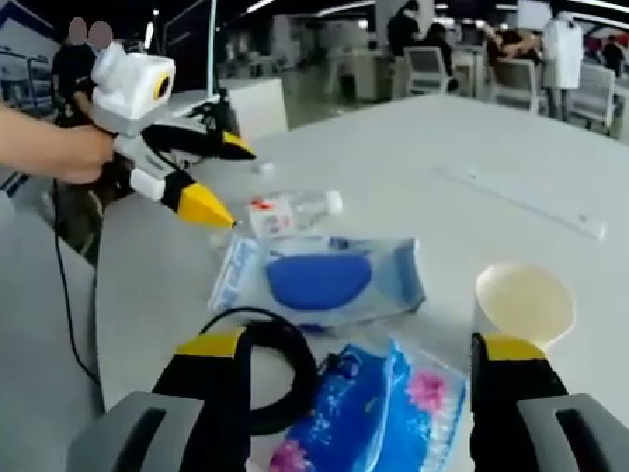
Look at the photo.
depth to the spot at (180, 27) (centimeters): 57
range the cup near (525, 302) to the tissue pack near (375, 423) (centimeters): 12
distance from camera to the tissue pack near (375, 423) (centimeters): 16
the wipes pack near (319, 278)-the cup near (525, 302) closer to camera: cup
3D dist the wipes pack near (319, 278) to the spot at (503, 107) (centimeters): 92
